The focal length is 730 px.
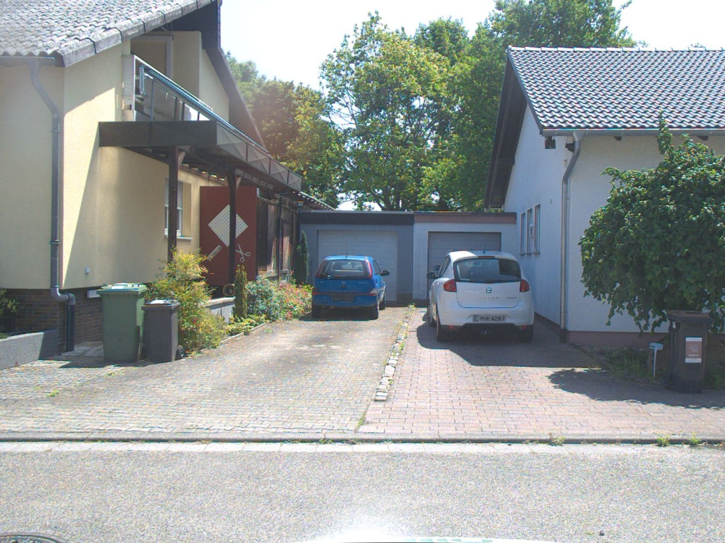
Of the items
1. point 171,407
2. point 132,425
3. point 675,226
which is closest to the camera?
point 132,425

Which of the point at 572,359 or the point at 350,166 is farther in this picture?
the point at 350,166

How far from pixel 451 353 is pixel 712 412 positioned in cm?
468

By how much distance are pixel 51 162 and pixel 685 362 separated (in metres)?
9.18

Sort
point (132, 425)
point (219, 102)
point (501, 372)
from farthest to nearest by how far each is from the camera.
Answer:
1. point (219, 102)
2. point (501, 372)
3. point (132, 425)

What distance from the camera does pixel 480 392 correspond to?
28.1 ft

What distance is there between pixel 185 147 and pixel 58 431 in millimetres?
6684

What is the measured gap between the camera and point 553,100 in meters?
13.6

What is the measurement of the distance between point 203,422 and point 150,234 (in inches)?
319

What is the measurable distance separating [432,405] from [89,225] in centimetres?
684

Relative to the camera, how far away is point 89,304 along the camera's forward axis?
12211mm

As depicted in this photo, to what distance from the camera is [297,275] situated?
70.7 ft

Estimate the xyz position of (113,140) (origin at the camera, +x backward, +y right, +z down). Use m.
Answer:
(-12.19, -4.08, -2.04)

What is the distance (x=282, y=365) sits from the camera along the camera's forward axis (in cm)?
1048

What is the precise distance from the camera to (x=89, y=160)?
11338mm

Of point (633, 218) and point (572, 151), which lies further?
point (572, 151)

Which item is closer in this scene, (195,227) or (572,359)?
(572,359)

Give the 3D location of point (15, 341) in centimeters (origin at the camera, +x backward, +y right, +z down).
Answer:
(-1011, -468, 90)

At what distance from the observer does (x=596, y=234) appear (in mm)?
10367

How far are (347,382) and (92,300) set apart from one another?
5346 mm

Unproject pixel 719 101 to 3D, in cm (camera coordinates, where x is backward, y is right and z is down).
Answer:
(-1333, 665, -302)

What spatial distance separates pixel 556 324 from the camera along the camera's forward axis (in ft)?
48.4

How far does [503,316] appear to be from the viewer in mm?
12540
